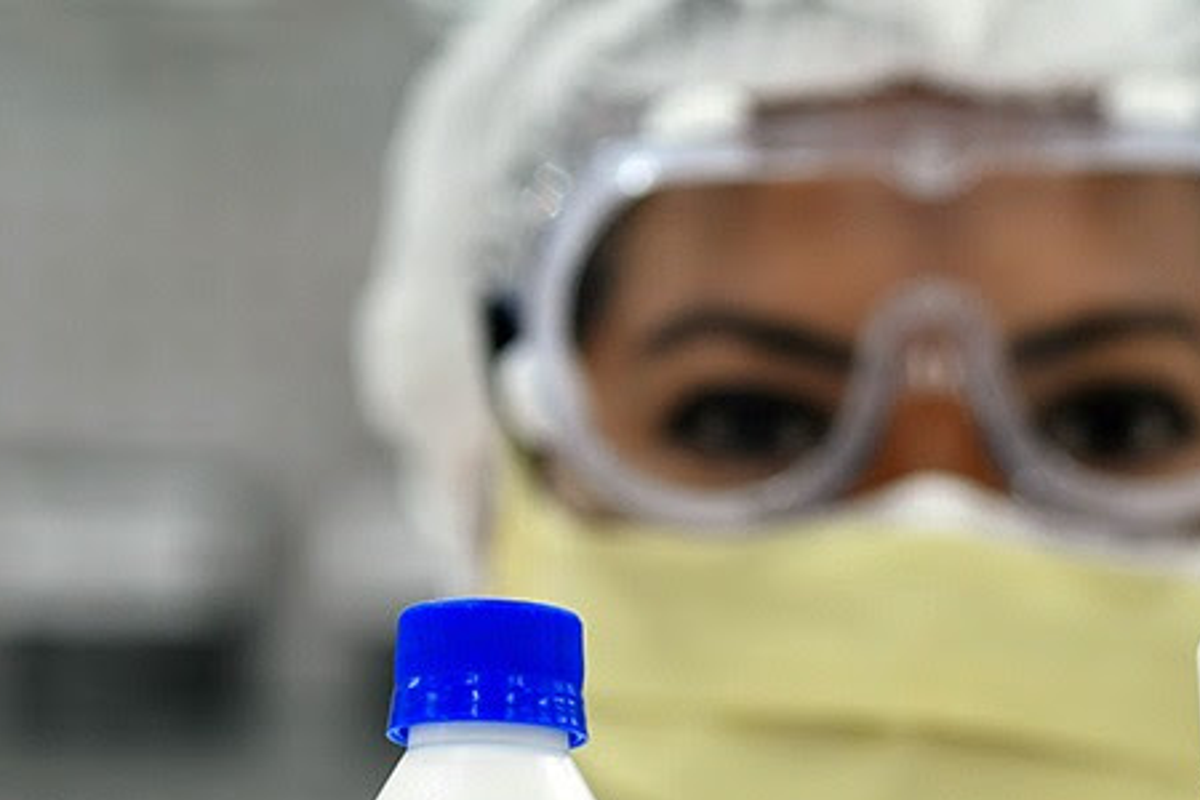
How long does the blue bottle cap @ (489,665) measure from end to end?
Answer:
2.6 centimeters
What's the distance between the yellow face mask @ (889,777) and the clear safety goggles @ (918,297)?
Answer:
10.0 centimeters
